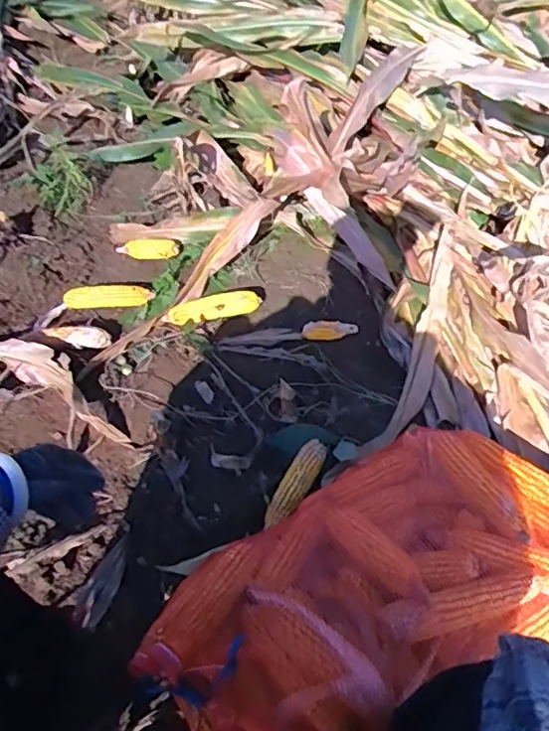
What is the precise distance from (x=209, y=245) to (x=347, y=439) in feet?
2.118

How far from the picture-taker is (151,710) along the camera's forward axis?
0.837 meters

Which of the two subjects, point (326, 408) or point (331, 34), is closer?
point (326, 408)

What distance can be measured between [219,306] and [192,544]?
1.807 feet

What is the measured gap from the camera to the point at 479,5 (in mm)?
1859

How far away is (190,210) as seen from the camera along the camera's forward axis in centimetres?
165.8

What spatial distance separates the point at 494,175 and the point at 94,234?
108.3 centimetres

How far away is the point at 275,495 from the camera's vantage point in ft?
3.229

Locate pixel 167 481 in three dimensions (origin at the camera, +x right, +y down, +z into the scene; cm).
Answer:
(-19.6, 21.3, 104.2)

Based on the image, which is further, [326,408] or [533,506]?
[326,408]

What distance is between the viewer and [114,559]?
95.7cm

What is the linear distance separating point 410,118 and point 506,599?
1396 mm

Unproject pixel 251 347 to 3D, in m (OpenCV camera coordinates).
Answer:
(-0.050, -0.040, 1.218)

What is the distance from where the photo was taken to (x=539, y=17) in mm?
2105

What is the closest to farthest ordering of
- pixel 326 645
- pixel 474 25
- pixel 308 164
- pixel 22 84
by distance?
pixel 326 645 < pixel 308 164 < pixel 474 25 < pixel 22 84

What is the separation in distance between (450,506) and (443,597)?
6.32 inches

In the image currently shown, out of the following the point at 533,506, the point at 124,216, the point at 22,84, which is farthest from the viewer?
the point at 22,84

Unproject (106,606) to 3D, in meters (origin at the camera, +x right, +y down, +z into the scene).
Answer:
(-0.270, 0.389, 0.914)

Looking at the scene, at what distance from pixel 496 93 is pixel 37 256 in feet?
4.119

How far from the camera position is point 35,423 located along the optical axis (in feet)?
3.788

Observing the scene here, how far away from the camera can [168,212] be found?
166.3cm

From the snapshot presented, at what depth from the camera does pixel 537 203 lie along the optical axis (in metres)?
1.065

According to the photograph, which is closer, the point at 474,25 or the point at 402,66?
the point at 402,66
